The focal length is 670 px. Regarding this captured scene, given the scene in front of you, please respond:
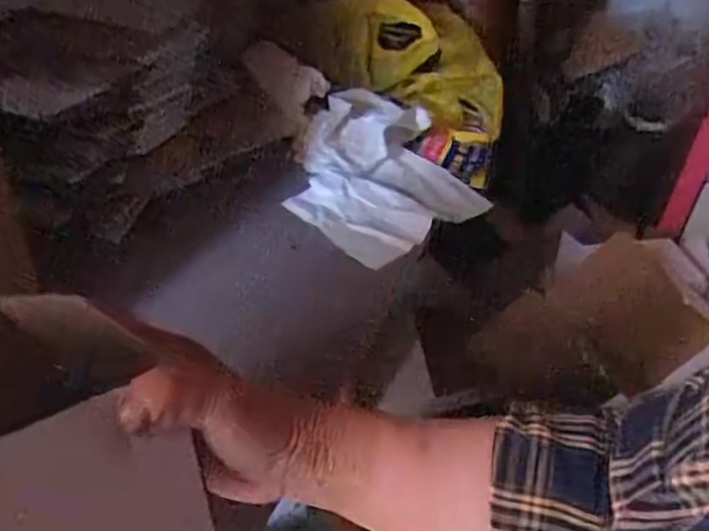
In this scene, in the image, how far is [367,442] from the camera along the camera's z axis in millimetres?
331

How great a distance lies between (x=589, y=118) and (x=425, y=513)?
3.004ft

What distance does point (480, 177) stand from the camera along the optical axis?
0.69 metres

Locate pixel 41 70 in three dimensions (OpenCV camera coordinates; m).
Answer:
(-0.254, -0.159, 0.560)

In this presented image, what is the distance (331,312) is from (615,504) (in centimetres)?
50.2

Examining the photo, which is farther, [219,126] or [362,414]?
[219,126]

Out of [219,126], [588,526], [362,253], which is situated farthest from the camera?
[219,126]

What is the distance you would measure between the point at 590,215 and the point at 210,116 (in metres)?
0.61

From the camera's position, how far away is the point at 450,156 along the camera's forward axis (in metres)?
0.74

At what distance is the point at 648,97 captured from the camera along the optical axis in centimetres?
108.3

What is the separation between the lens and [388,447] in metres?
0.33

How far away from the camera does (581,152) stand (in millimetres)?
1112

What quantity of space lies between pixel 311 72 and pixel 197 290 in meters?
0.27

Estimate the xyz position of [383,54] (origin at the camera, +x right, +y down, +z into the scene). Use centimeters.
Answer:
(3.4, -24.4, 77.0)

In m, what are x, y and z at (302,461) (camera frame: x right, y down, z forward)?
(-0.025, 0.096, 0.327)

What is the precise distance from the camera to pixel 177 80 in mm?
621

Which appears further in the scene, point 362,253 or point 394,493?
point 362,253

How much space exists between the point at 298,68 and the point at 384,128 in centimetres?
12.7

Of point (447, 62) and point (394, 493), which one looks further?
point (447, 62)

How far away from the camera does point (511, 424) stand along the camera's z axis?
33.7 cm

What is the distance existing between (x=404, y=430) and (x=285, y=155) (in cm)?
41.1

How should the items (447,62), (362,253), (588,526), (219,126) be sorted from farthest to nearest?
(447,62) > (219,126) > (362,253) > (588,526)

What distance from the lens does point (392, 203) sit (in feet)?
2.06
